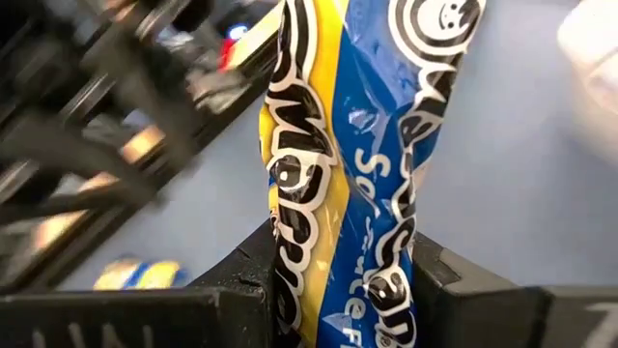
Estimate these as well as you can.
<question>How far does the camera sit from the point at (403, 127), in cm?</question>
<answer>5.8 cm.</answer>
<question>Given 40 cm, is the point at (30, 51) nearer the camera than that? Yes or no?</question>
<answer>Yes.</answer>
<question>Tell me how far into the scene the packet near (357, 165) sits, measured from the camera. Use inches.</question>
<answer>2.4 in.</answer>
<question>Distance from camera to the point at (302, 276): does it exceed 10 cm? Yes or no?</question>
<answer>No.</answer>
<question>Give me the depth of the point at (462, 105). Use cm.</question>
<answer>27.5 cm.</answer>
